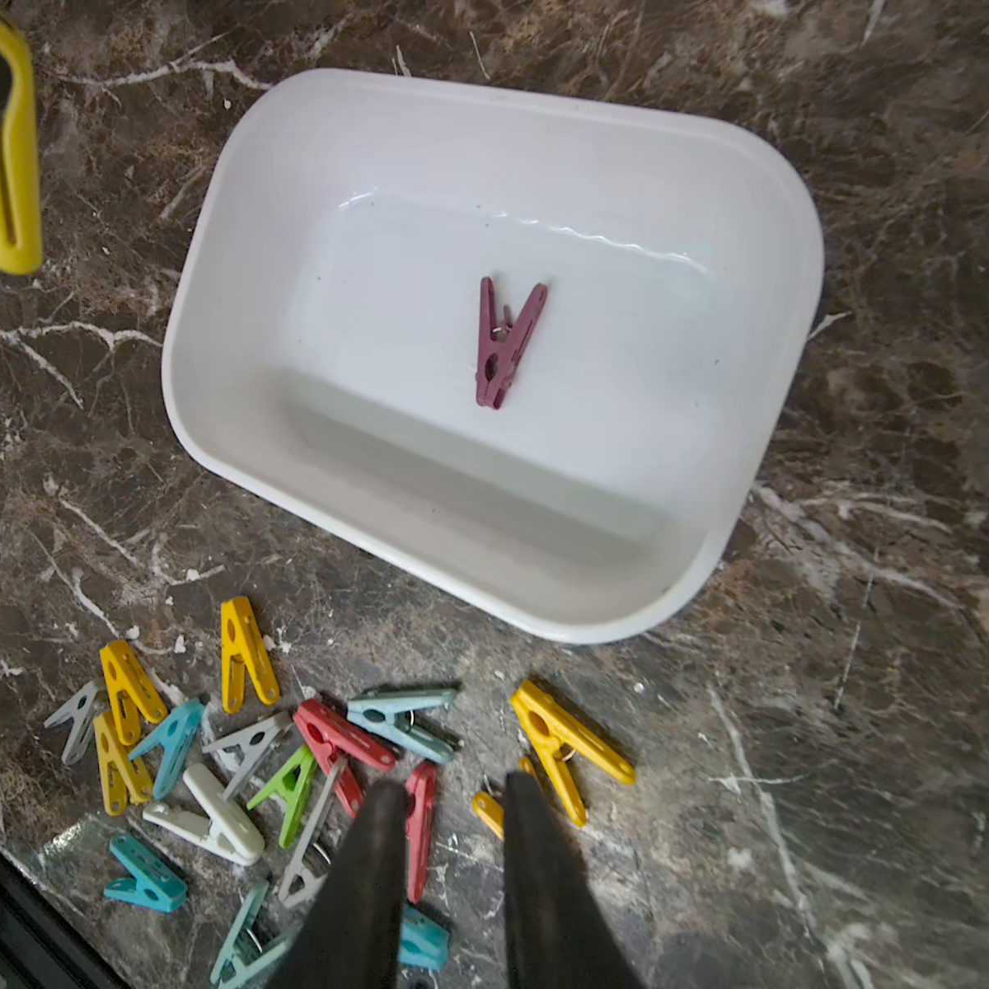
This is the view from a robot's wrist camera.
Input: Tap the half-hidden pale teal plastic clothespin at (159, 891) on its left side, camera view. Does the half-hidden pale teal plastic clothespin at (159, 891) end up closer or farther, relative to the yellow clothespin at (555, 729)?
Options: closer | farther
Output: closer
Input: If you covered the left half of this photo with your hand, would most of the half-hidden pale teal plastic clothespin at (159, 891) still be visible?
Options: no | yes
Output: no
